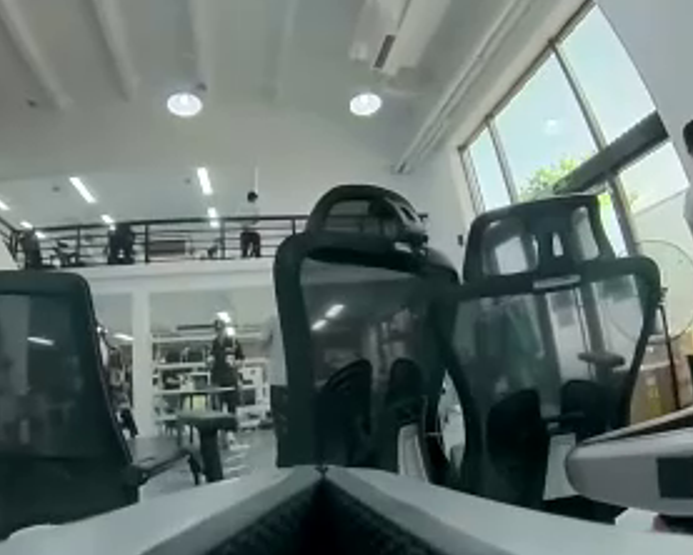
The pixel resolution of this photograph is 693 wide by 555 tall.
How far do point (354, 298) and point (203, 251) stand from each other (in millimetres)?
5359

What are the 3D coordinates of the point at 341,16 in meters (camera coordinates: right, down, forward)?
(-0.016, -3.438, 4.409)

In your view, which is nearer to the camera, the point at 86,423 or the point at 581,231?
the point at 86,423

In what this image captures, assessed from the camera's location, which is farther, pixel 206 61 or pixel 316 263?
pixel 206 61

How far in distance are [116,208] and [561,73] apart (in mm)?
6526

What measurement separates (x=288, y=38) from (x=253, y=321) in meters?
4.08

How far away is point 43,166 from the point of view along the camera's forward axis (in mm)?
4858

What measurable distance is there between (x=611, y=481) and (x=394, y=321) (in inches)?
25.33

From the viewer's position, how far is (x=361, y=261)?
724 mm

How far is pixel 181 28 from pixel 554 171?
5365 millimetres

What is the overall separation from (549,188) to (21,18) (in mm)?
7412

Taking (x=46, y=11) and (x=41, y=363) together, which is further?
(x=46, y=11)

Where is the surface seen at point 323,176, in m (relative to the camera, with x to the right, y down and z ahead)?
(-0.349, -1.629, 5.945)

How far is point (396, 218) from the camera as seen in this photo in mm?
756

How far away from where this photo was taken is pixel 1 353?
497mm

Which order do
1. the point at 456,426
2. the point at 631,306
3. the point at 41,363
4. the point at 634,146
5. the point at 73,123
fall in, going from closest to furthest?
the point at 41,363 < the point at 631,306 < the point at 456,426 < the point at 634,146 < the point at 73,123

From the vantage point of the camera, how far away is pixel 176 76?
5.21 m

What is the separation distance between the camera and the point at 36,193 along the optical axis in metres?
4.93

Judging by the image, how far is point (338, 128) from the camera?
599.7cm

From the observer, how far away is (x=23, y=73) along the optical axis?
415.5 cm

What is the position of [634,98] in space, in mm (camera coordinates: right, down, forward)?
(2925, -1790, 3164)

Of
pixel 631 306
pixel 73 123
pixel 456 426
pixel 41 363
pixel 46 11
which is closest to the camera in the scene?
pixel 41 363

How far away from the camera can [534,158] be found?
183.77 inches
